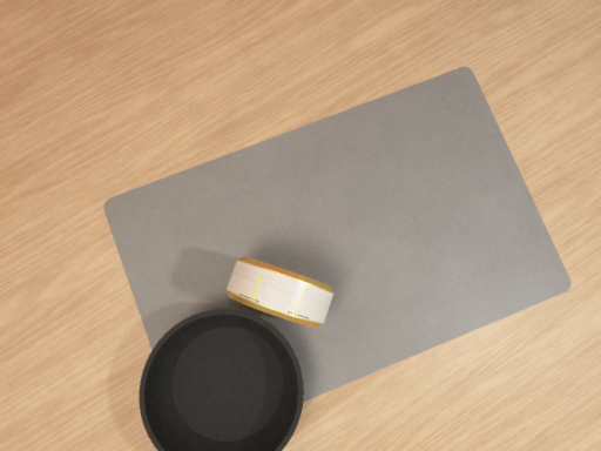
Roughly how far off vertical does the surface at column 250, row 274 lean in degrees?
53
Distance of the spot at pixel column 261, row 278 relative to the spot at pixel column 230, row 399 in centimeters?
13.6
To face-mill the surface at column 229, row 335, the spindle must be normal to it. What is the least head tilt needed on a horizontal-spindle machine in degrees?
90
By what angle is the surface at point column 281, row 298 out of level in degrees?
4
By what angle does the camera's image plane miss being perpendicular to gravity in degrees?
8
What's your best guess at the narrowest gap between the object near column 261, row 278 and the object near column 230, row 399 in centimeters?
0.8
